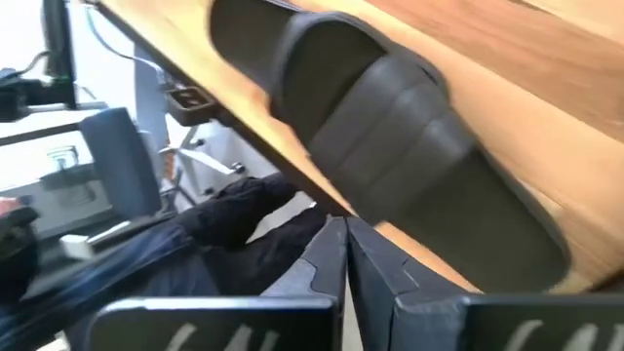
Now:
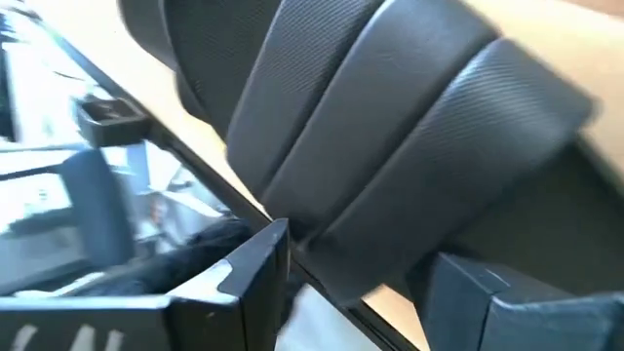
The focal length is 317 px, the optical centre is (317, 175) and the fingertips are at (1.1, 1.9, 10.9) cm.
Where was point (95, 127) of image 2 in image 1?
[184, 112]
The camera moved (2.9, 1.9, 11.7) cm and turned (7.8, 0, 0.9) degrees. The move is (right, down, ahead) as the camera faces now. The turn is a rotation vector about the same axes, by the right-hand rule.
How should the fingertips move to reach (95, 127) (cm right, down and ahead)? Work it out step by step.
Same point in image 1: (184, 112)
Lens distortion: small
With the camera's turn undone = (184, 112) rotated by (-7.8, 0, -0.9) degrees = (186, 158)
Disparity in x = 186 - 95 = 91 px
Pixels from centre = 186 - 317 = -131 px
Depth = (focal length * move right - pixels from centre * move ahead) / disparity = (317 * 2.9 - (-131) * 11.7) / 91 = (919.3 - (-1532.7)) / 91 = 2452 / 91 = 26.9 cm
Right of the camera ≈ -19.1 cm
Down from the camera ≈ -4.2 cm
Offset = (right, down, depth) - fingertips = (-19.1, -4.2, 26.9) - (1.1, 1.9, 10.9) = (-20.2, -6.1, 16.0) cm
Between the fingers? no
